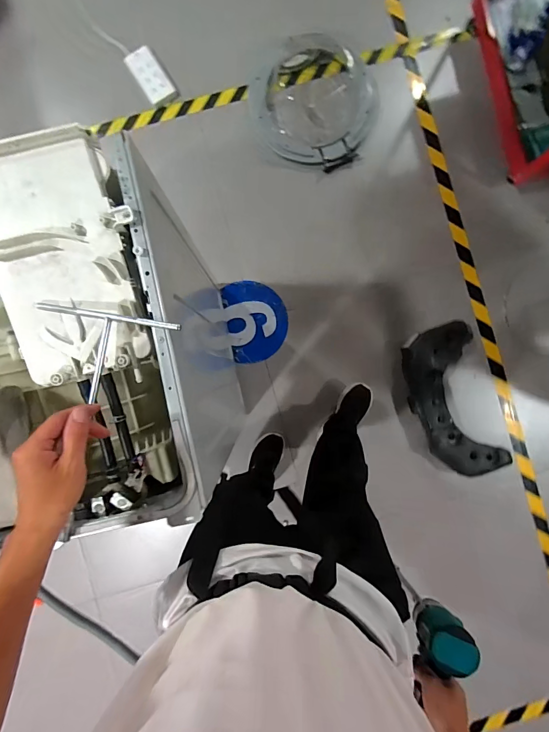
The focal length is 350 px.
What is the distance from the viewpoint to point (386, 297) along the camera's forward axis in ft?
3.904

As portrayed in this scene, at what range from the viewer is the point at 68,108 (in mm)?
1188

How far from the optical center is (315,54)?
1.192 meters

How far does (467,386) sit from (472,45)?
3.797ft

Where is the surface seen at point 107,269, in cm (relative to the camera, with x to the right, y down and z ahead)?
(-21.2, -12.3, 44.7)

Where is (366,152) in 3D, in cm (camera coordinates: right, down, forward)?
(32.3, -75.0, 124.1)

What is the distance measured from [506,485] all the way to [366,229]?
3.407 feet

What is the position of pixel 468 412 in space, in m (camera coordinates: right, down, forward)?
(0.685, 0.165, 1.247)

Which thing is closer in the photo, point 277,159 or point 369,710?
point 369,710

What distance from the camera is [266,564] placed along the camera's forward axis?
431mm

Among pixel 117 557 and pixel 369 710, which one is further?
pixel 117 557

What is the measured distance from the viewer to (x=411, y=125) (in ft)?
4.083

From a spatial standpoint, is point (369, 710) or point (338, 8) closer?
point (369, 710)

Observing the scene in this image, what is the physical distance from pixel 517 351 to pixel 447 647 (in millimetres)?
1043

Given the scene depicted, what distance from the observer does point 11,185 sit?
428mm

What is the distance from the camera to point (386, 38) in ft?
4.013

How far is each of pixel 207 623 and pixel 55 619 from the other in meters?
1.174

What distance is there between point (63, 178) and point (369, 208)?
3.453ft

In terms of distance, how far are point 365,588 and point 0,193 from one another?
26.67 inches

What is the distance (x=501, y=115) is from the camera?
47.05 inches

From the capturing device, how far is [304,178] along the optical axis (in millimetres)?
1229
